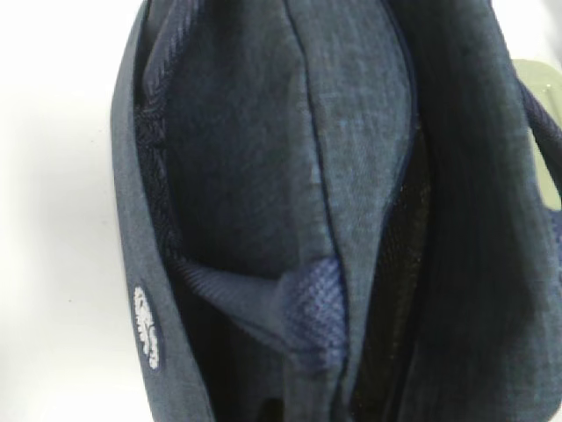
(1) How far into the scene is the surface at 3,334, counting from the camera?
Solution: approximately 24.0 centimetres
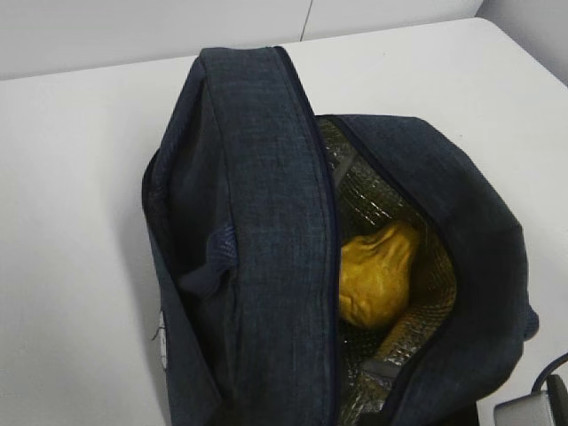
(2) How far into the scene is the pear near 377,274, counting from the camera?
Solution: approximately 32.6 centimetres
